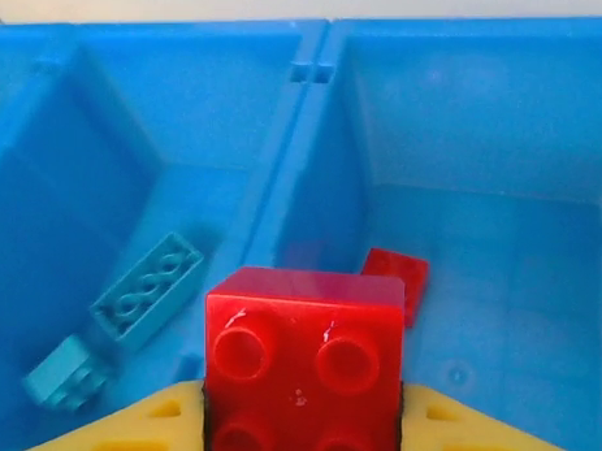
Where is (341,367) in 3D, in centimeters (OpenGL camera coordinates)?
(0.6, -2.2, -8.1)

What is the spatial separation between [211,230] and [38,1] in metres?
0.298

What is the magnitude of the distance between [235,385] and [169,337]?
0.719 ft

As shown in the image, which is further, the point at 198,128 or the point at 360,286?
the point at 198,128

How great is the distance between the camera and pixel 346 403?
0.265 feet

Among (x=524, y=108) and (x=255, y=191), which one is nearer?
(x=255, y=191)

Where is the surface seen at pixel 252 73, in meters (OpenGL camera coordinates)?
(-0.025, 0.079, -0.266)

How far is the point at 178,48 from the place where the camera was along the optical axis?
266 millimetres

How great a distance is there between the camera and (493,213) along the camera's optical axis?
0.287 meters

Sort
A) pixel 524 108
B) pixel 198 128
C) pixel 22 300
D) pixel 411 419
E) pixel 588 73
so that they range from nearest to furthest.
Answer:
pixel 411 419
pixel 588 73
pixel 524 108
pixel 22 300
pixel 198 128

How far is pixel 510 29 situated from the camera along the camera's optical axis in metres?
0.212

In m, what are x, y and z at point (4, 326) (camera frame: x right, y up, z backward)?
(-0.150, -0.051, -0.254)

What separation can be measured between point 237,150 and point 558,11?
0.647 ft

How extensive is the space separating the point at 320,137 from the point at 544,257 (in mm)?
143

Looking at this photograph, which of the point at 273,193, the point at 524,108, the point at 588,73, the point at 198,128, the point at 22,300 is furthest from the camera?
the point at 198,128

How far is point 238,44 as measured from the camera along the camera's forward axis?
0.831 ft

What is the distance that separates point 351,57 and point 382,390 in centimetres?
18.9

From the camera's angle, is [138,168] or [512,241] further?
[138,168]

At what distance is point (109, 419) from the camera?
0.247ft

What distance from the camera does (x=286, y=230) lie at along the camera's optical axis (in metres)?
0.189

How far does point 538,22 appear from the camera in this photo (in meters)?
0.210

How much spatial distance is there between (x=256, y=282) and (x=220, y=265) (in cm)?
9.3

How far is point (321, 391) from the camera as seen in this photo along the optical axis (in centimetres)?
8.1
